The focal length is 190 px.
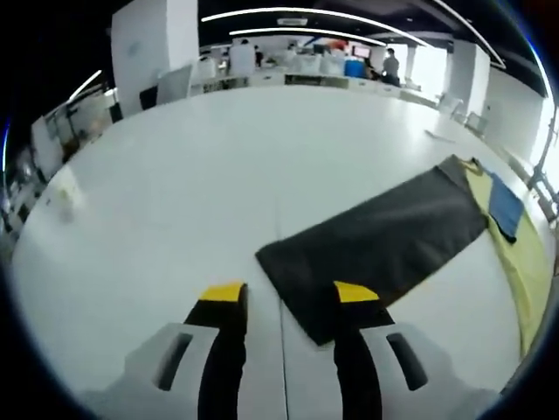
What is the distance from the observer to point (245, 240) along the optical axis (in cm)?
15.2

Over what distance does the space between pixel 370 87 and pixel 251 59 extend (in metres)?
1.524

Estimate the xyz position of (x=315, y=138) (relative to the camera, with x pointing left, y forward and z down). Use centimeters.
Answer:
(-5.0, 30.0, -11.4)

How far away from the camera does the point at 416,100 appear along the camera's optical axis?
6.462ft

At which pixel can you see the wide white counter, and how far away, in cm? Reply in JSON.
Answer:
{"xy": [175, 192], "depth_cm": 19.9}

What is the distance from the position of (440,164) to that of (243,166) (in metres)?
0.364

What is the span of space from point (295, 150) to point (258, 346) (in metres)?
0.243

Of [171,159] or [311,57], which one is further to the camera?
[311,57]

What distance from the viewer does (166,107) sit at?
68.6 centimetres

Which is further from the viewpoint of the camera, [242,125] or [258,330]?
[242,125]

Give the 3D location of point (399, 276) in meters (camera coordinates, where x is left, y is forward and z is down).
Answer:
(-0.091, 0.122, 0.058)

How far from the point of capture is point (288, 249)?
0.473 ft

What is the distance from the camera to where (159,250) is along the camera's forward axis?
0.456 ft

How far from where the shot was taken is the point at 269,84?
1.862 metres

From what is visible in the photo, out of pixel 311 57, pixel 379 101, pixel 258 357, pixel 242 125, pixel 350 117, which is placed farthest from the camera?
pixel 311 57

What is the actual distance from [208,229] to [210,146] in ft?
0.611

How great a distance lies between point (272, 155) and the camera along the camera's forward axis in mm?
256

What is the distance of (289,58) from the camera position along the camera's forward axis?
4.404 meters
